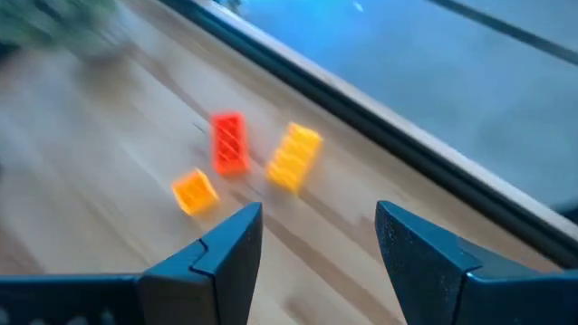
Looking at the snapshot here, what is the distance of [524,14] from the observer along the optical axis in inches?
57.14

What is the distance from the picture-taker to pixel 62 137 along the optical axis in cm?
36.5

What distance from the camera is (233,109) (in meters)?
0.353

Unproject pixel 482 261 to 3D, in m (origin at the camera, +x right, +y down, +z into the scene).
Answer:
(0.042, 0.021, 0.062)

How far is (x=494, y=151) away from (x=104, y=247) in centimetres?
136.7

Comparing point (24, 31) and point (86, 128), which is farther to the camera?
point (86, 128)

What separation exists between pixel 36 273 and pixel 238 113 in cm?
26.2

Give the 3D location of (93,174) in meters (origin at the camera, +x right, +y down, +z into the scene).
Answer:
(-0.225, 0.014, 0.340)

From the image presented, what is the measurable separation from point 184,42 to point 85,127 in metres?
0.169

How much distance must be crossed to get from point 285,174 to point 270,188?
0.093 ft

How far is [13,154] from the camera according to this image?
363mm

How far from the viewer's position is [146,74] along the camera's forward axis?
1.285 feet

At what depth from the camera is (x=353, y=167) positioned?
1.005 ft

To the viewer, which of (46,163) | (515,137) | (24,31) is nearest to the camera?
(24,31)

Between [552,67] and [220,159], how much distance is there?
169.1 cm

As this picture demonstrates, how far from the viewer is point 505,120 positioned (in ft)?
4.052

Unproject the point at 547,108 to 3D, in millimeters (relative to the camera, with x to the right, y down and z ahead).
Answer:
(1122, -236, 1239)

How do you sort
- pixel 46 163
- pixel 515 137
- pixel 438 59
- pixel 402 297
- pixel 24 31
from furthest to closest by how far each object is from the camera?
pixel 438 59
pixel 515 137
pixel 46 163
pixel 24 31
pixel 402 297

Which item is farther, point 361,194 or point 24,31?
point 24,31

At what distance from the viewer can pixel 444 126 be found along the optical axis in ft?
4.115

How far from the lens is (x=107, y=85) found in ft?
1.284

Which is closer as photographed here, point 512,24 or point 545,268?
point 545,268

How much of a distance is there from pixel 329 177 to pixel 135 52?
0.326m
